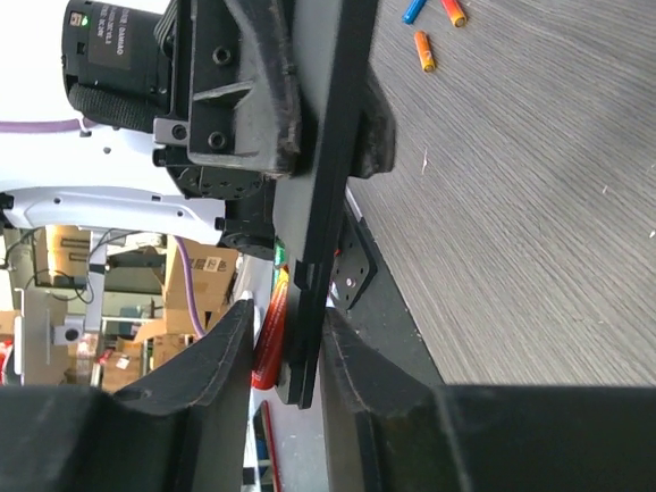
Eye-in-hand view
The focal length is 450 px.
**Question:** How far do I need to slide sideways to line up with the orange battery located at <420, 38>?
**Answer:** 113 millimetres to the right

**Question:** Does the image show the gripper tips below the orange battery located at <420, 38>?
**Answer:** yes

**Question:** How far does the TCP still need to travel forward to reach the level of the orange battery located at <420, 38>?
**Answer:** 320 millimetres

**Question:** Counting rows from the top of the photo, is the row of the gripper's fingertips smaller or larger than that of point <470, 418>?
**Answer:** smaller

